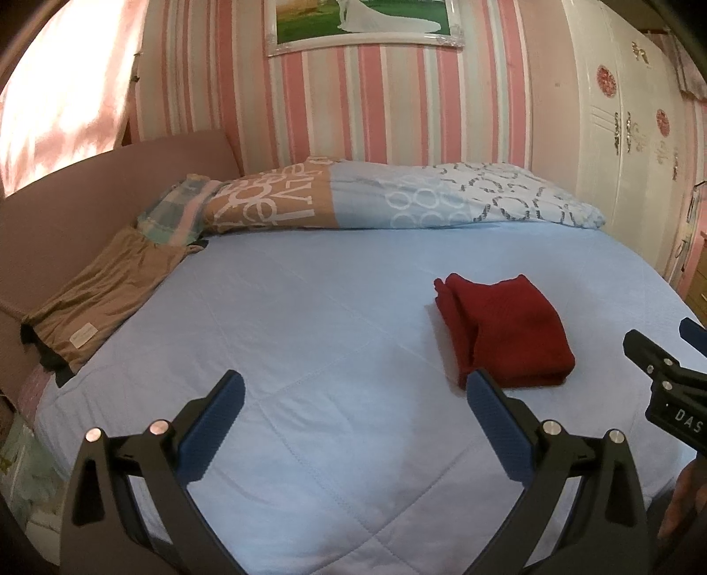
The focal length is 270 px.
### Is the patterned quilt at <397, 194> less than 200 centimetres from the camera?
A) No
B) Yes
B

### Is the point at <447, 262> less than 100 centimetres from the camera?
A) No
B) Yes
B

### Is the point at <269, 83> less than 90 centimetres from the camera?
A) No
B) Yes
A

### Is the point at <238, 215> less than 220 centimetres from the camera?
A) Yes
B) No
A

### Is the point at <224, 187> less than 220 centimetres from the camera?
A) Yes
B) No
A

